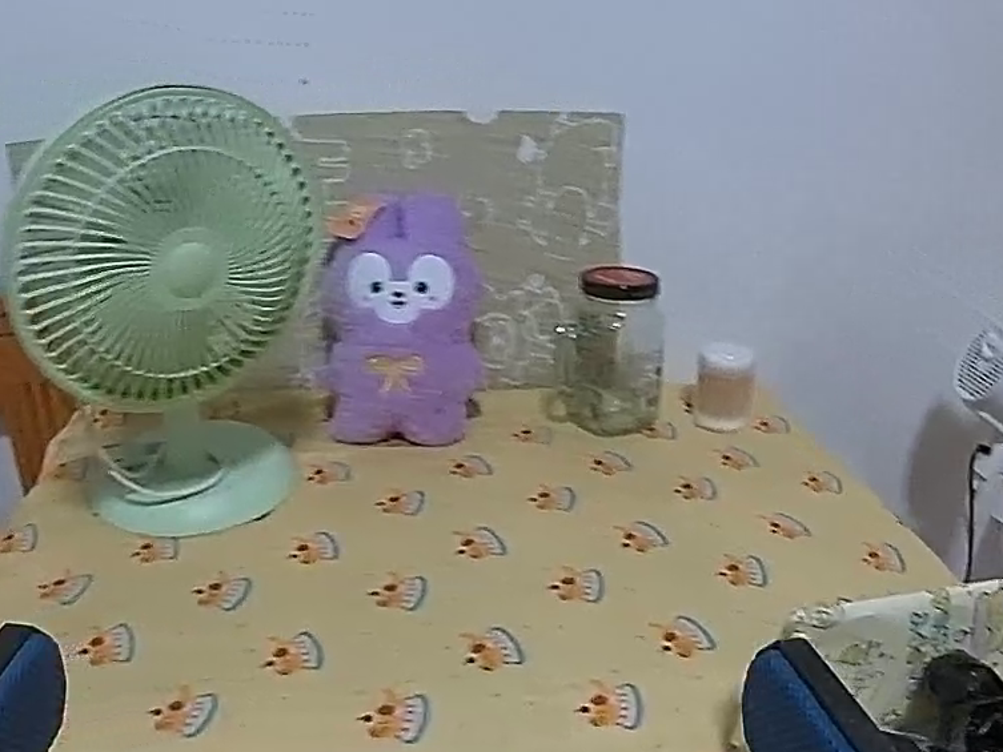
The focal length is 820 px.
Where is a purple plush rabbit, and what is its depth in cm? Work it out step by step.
Location: (400, 293)
Opposite edges: (402, 196), (402, 435)
Size in pixels = 435 - 196 = 239 px
Real size: about 22.1 cm
Distance from the camera = focal length * real size / size in pixels = 820 * 22.1 / 239 = 75.8 cm
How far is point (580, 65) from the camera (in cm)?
72.7
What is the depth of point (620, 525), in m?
0.595
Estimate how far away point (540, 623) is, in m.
0.496
